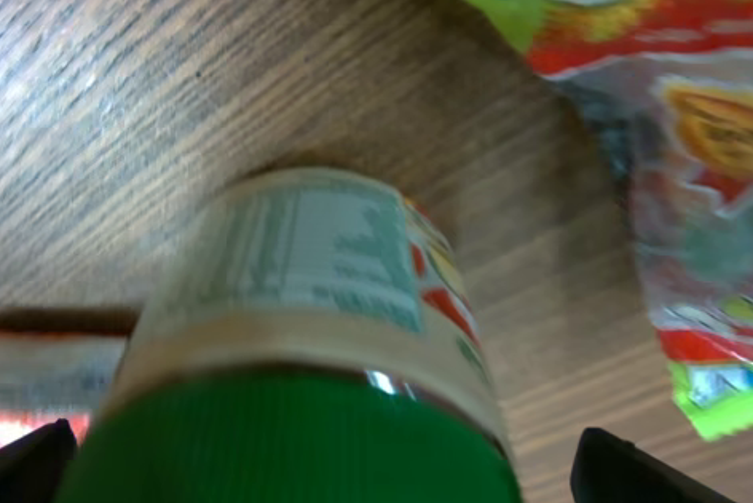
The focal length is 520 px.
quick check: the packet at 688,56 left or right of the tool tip right
